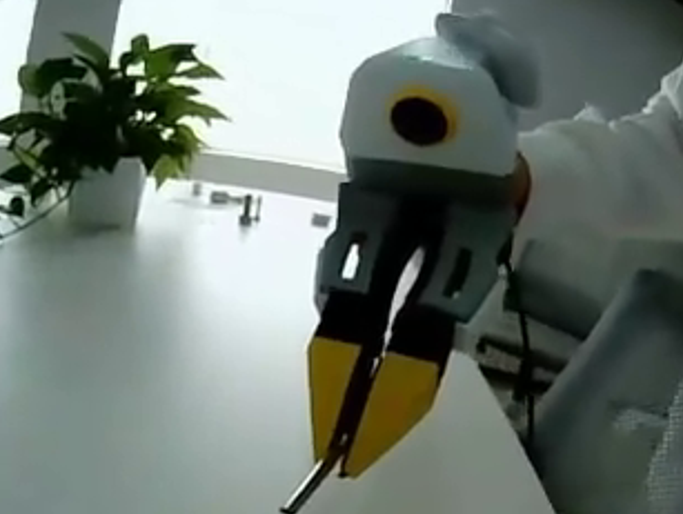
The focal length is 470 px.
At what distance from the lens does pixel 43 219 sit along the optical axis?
77.6 cm

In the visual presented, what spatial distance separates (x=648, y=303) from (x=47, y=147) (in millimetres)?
814

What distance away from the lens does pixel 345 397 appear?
16.2 cm

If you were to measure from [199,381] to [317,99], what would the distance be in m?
2.266

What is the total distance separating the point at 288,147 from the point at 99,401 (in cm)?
228.0

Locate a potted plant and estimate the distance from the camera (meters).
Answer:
[101,130], 0.679 meters

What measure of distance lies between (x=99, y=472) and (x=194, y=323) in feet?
0.720

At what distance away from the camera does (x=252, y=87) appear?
93.37 inches

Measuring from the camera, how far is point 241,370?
336mm

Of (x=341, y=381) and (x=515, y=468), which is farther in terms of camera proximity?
(x=515, y=468)

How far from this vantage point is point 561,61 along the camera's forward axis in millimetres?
2212

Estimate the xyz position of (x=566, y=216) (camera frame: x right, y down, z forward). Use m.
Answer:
(0.137, -0.031, 0.266)

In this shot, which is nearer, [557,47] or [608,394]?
[608,394]

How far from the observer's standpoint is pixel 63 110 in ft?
2.241

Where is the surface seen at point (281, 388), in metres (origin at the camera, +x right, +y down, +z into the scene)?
(-0.042, 0.092, 0.322)

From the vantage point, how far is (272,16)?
2299 millimetres

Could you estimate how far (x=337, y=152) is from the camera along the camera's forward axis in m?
2.422

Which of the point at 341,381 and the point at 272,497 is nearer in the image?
the point at 341,381
